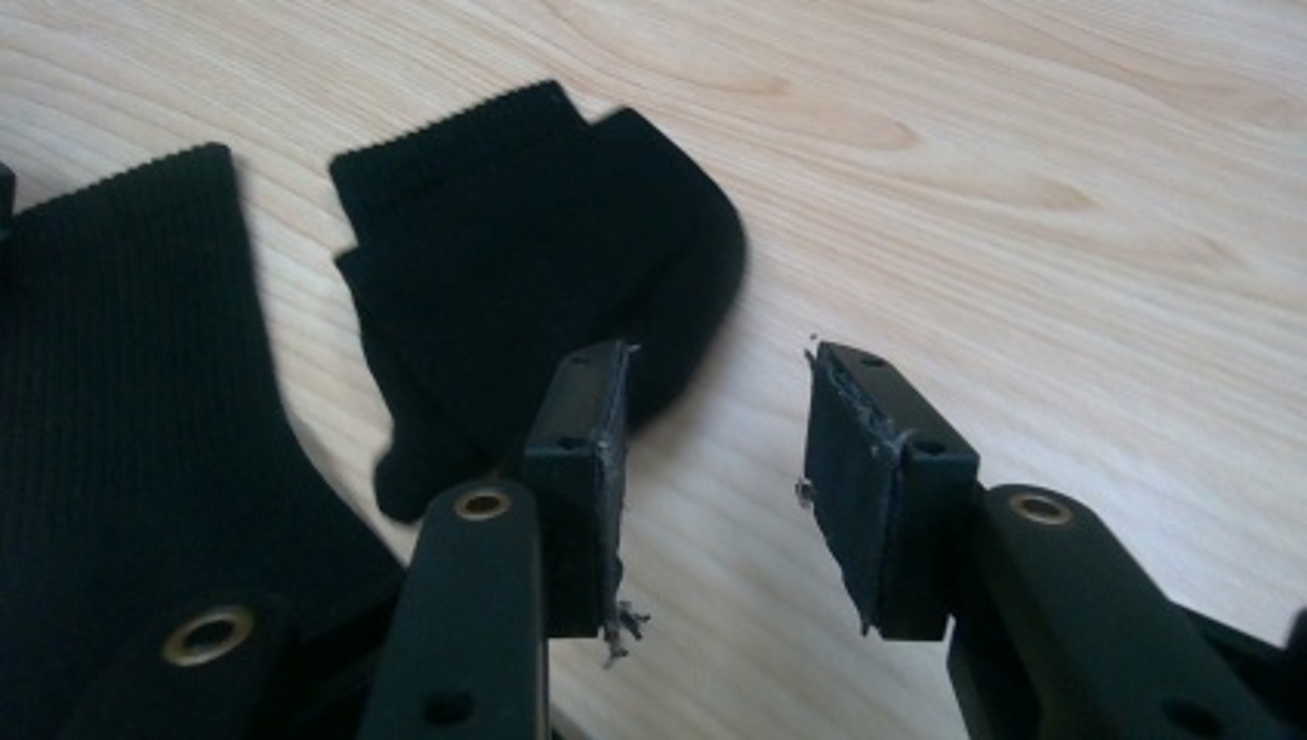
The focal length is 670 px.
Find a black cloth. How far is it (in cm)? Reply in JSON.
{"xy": [550, 232], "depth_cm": 16.8}
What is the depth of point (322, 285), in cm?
17.6
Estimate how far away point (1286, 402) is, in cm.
15.4
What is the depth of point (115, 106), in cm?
20.8
